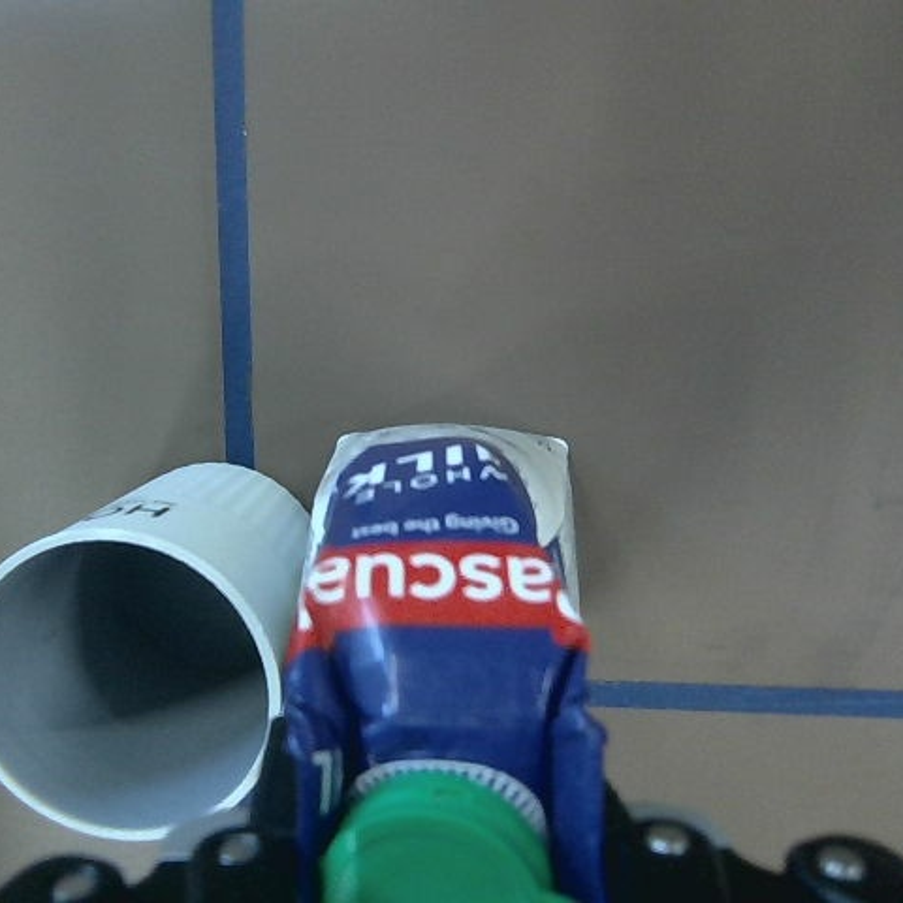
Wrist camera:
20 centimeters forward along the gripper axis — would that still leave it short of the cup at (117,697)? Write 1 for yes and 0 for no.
0

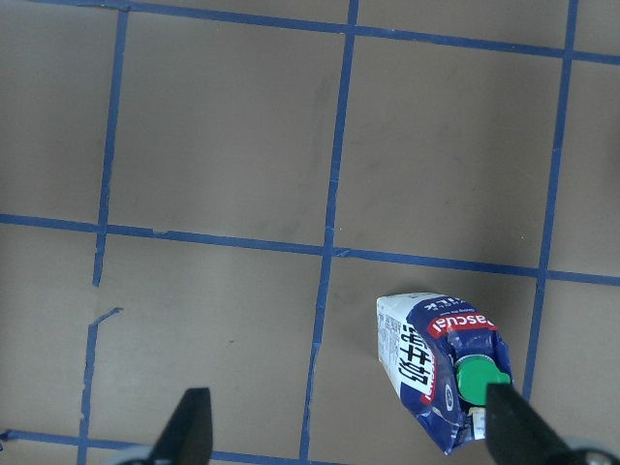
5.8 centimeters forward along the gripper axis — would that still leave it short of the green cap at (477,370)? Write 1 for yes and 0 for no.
1

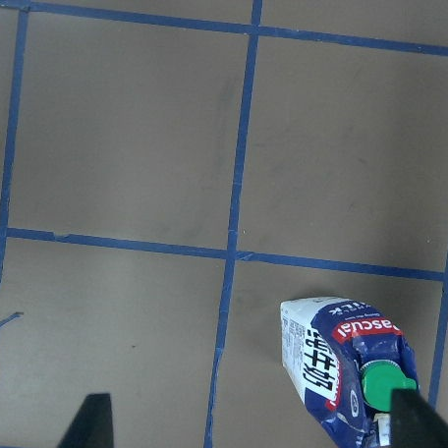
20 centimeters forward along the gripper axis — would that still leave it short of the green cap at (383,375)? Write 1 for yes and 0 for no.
0

